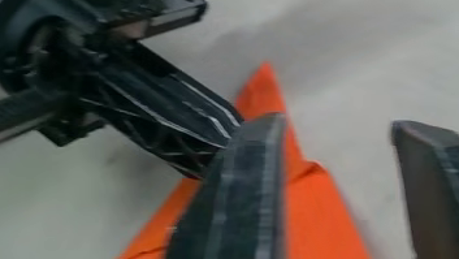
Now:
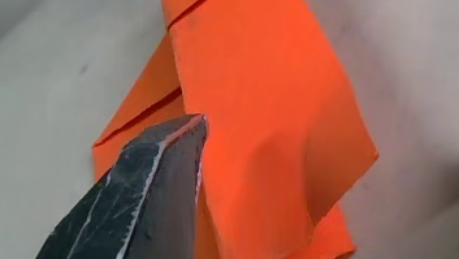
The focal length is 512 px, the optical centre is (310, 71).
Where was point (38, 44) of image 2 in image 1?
hidden
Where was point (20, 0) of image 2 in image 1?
hidden
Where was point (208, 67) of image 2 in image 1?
hidden
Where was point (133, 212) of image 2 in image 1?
on the gripper
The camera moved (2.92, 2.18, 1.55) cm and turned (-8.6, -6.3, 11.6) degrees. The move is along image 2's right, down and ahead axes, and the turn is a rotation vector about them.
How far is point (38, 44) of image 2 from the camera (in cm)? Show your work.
Same point in image 1: hidden, so can't triangulate
Depth ≈ 24.8 cm
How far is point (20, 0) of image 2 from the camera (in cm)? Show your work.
Same point in image 1: hidden, so can't triangulate
Depth ≈ 28.2 cm
